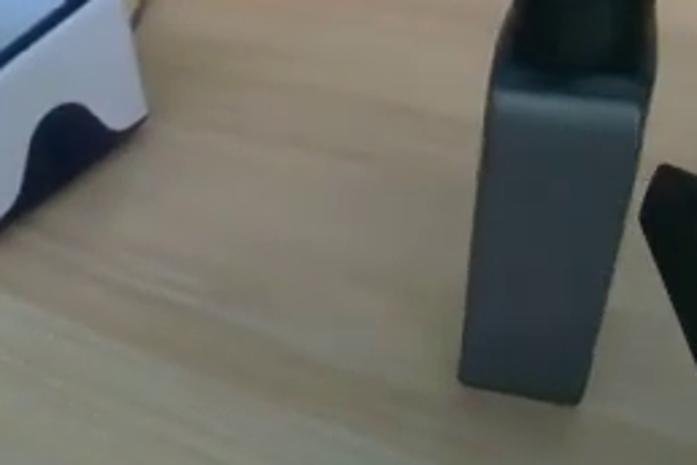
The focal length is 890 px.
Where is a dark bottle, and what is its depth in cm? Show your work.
Position in the image: (574, 63)
Edges: (486, 112), (640, 141)
Size in the image = sqrt((640 - 486)^2 + (141 - 112)^2) = 157 px
Actual size: about 3.3 cm
Distance = focal length * actual size / size in the image = 890 * 3.3 / 157 = 18.7 cm
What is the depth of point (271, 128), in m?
0.395
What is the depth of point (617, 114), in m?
0.188
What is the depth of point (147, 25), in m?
0.500
